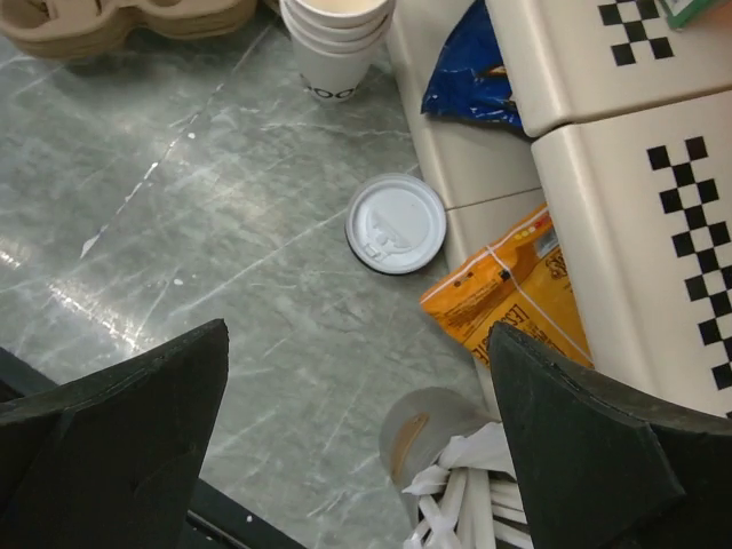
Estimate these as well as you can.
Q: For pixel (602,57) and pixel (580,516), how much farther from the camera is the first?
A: It's 16.0 centimetres farther away.
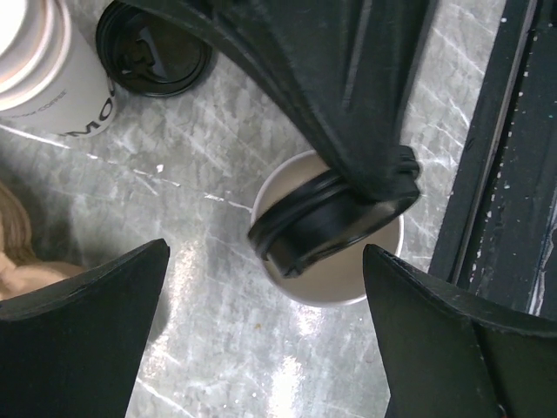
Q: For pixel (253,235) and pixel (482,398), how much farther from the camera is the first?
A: It's 8.3 centimetres farther away.
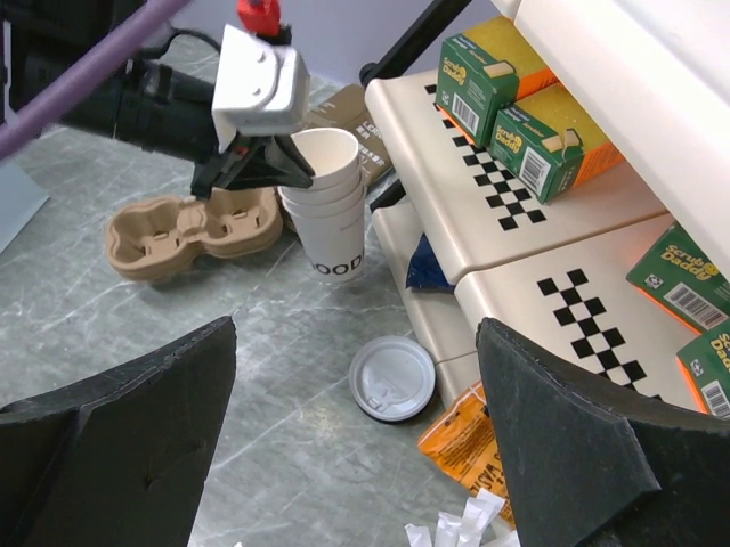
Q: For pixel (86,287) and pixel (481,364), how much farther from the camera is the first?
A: It's 45.1 centimetres farther away.
